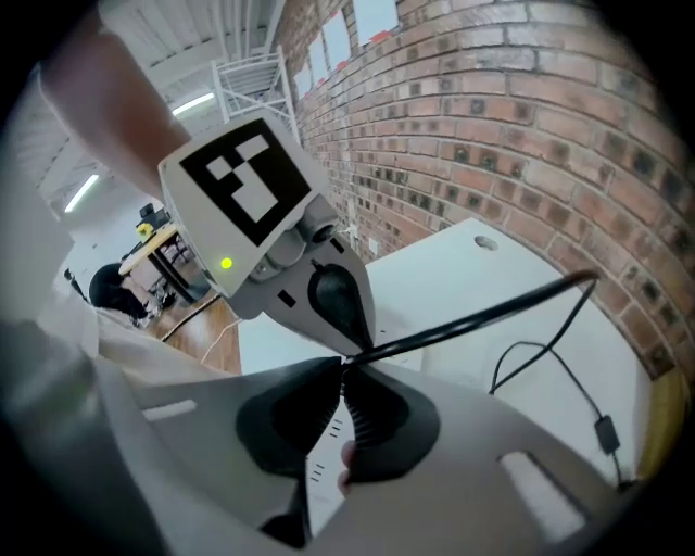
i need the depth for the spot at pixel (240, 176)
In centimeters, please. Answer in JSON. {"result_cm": 7.0}
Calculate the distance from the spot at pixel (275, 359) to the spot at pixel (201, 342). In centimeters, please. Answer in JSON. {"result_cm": 174.1}
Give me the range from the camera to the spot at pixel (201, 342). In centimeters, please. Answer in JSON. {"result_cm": 120.9}
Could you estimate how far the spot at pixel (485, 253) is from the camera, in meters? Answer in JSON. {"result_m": 0.273}
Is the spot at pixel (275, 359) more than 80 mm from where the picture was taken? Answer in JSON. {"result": true}
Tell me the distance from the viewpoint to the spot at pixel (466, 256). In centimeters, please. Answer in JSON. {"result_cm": 27.5}
